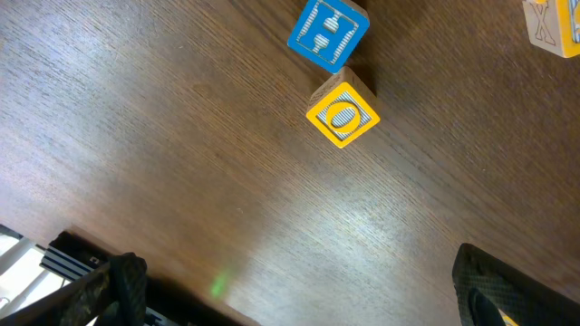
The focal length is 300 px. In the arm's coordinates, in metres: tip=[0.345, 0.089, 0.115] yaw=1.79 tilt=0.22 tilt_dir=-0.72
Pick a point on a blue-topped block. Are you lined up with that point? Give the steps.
Blue-topped block: at (333, 23)
Going straight down, the gripper lands at: (317, 135)
Gap right in the image ≈ 0.004 m
Gap up in the image ≈ 0.060 m
Image right, in the arm's axes = (cos(yaw), sin(yaw)) = (cos(1.79), sin(1.79)) = (-0.217, 0.976)
Image up, in the arm's axes = (-sin(yaw), cos(yaw)) = (-0.976, -0.217)
Move = gap right · image right + gap up · image up = 0.004 · (-0.217, 0.976) + 0.060 · (-0.976, -0.217) = (-0.059, -0.009) m
Goal = tip + move = (0.345, 0.089) + (-0.059, -0.009) = (0.286, 0.080) m
Distance to move = √((-0.059)² + (-0.009)²) = 0.060 m
Lined up (within 0.02 m)? 0.060 ≥ 0.02, so no
